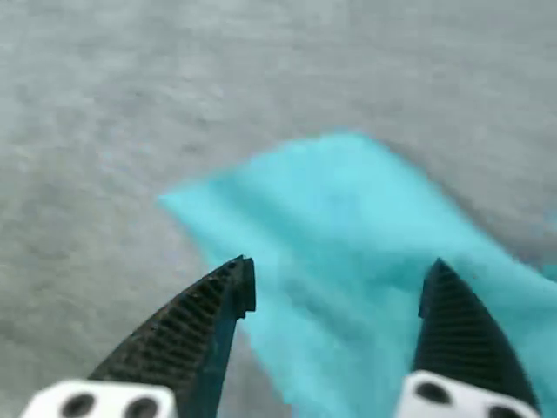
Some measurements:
Question: Need depth of the spot at (x=538, y=77) from the camera. [centimeters]
Answer: About 16.8 centimeters.

Question: The spot at (x=69, y=81) to the spot at (x=274, y=105), how far in centimeters?
Answer: Best guess: 10.1 centimeters.

Question: what is distance of the spot at (x=489, y=223) to the camera
[centimeters]
Answer: The spot at (x=489, y=223) sits about 17.2 centimeters away.

Question: Give me the range from the camera to the spot at (x=322, y=395). [centimeters]
Answer: I'd estimate 16.7 centimeters.

